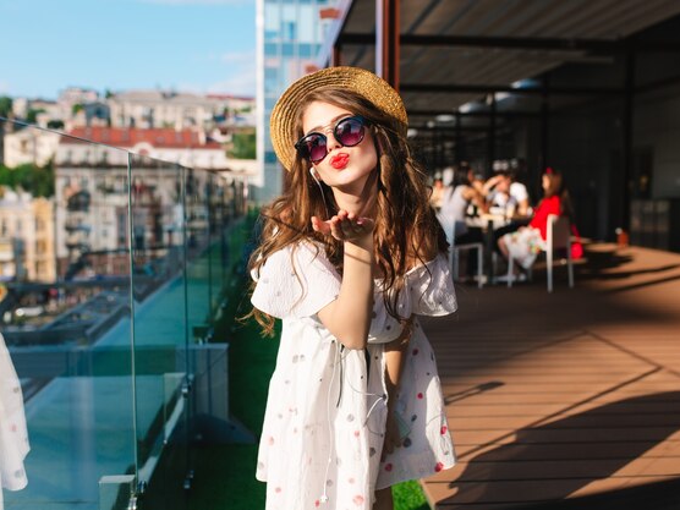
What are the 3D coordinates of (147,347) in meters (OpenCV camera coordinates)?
(-0.92, 0.44, 3.55)

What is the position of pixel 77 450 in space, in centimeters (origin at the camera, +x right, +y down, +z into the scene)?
(-98, 73, 279)

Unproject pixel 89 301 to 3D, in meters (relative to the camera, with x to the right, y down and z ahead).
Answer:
(-3.11, 0.58, 9.28)

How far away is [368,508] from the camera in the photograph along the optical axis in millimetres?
1570

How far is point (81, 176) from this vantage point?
1177cm

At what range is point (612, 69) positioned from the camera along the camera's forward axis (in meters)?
17.4

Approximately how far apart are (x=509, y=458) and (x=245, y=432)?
4.93 ft

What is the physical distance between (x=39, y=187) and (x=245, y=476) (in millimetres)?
7706

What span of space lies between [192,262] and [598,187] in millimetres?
16144

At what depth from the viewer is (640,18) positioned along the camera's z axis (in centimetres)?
1021

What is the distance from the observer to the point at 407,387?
5.66ft

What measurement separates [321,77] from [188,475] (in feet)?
7.77

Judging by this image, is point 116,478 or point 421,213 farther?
point 116,478

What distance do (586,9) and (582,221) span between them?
11204mm

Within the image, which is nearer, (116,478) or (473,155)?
(116,478)

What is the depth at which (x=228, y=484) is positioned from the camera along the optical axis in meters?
3.47

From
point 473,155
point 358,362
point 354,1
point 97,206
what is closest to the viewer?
point 358,362

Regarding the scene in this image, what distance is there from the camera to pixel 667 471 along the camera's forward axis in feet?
9.59

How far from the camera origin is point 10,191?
602cm

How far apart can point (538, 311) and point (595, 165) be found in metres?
14.0

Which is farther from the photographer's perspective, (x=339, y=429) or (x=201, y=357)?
(x=201, y=357)

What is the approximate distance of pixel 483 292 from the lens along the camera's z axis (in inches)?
316

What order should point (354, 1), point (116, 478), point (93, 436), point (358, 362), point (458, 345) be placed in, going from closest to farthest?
point (358, 362) → point (116, 478) → point (93, 436) → point (458, 345) → point (354, 1)
